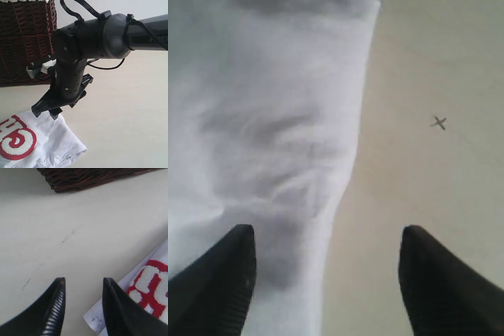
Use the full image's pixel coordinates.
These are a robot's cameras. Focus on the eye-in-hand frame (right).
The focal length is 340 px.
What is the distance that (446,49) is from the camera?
0.669ft

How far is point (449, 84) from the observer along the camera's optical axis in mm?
207

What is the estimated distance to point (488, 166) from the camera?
0.214 metres

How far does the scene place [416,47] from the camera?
20.3 centimetres

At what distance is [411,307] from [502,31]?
0.172 meters

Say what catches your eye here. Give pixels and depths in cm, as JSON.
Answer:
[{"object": "table", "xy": [468, 211], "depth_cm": 21.7}]

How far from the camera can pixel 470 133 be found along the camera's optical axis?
0.211 metres

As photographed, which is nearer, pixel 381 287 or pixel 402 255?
pixel 402 255

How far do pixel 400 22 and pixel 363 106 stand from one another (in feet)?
0.172

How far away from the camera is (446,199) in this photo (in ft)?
0.709

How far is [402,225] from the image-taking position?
0.716 ft

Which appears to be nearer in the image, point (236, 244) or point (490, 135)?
point (236, 244)

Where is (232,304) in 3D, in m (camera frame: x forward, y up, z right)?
(0.087, -0.034, -0.026)

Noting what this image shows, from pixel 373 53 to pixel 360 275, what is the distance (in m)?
0.138

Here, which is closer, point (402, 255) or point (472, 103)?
point (402, 255)

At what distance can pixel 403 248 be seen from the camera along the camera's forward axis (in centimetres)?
11.2

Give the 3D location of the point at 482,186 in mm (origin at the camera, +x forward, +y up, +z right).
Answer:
(215, -11, 89)

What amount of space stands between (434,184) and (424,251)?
0.400ft
